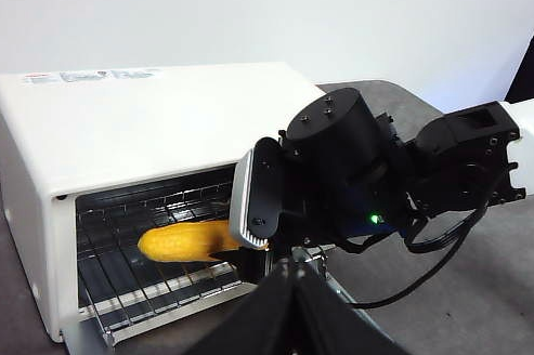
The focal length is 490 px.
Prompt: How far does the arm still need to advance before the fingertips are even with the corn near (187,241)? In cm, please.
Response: 26.7 centimetres.

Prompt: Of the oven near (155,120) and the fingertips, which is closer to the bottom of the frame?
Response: The fingertips.

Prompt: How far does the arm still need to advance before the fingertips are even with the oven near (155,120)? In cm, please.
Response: 35.6 centimetres.

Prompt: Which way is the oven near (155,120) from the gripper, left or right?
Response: Left.

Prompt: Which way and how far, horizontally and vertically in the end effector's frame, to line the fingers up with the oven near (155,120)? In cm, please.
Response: Left: 13.3 centimetres / down: 4.6 centimetres.

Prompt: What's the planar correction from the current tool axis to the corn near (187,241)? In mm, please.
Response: Left: 90 millimetres / down: 129 millimetres.

